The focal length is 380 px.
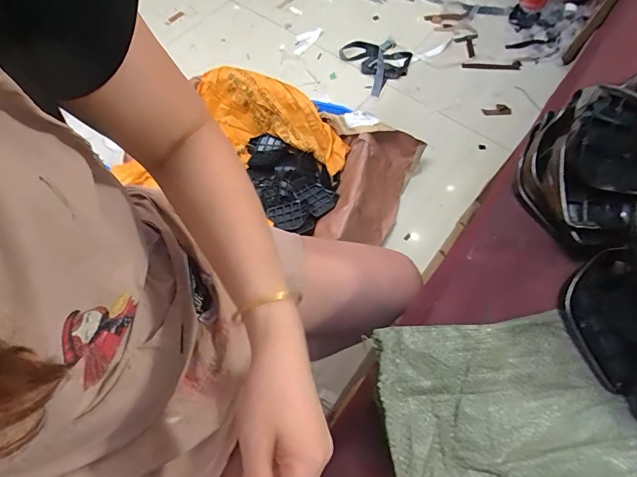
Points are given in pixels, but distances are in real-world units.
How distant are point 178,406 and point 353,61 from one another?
1372 millimetres

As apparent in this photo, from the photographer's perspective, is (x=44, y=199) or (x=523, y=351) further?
(x=523, y=351)

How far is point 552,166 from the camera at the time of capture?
0.378m

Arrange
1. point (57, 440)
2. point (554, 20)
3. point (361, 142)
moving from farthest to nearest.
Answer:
point (554, 20) → point (361, 142) → point (57, 440)

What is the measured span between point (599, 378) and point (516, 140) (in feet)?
3.757

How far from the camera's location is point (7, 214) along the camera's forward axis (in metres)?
0.180

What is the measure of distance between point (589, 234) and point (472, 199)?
0.792m

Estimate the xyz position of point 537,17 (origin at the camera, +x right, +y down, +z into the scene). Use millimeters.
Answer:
(868, -880, 1511)

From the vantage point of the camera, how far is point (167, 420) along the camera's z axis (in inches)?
16.71

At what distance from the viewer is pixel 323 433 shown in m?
0.256

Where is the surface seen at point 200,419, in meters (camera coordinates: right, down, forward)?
(-0.137, 0.210, 0.439)

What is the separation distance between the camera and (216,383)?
0.446 m

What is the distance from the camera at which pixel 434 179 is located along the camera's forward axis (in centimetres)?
128.0

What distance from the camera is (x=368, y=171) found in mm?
1112

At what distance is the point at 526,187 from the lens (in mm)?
410

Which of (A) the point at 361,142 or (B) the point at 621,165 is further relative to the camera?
(A) the point at 361,142

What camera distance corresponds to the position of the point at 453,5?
1.584 metres

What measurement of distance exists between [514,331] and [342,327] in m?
0.284

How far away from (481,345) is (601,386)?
0.113 meters

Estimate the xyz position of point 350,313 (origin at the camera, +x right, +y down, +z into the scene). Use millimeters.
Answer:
(49, 116, 586)

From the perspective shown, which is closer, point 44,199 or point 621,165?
point 44,199

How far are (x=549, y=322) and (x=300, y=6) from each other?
1683 millimetres

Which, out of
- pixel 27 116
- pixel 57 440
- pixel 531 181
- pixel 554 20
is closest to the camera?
pixel 27 116
